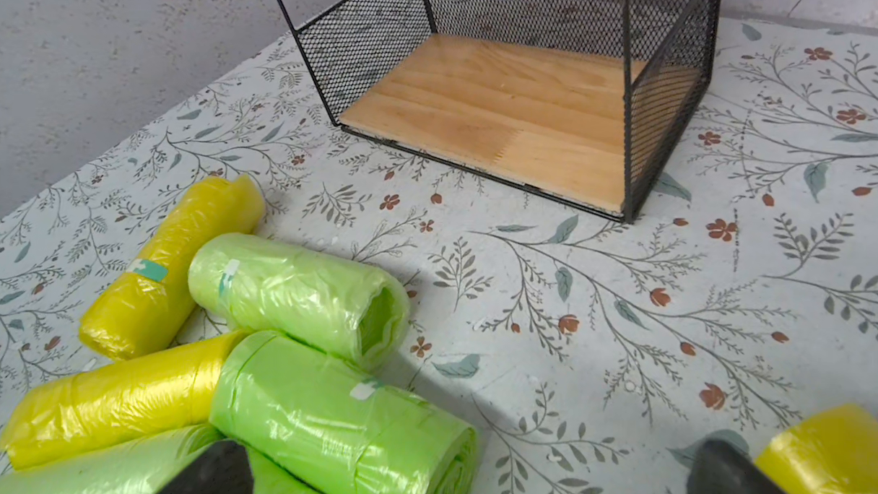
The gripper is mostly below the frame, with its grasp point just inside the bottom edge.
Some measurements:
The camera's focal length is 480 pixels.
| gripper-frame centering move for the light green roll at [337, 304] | Left by 7.3 centimeters / down by 7.9 centimeters. |
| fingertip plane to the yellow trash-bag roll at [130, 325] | 17.4 centimeters. |
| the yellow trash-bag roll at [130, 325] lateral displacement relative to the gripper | Left by 21.6 centimeters. |
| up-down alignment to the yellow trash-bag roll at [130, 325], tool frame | Down by 11.7 centimeters. |
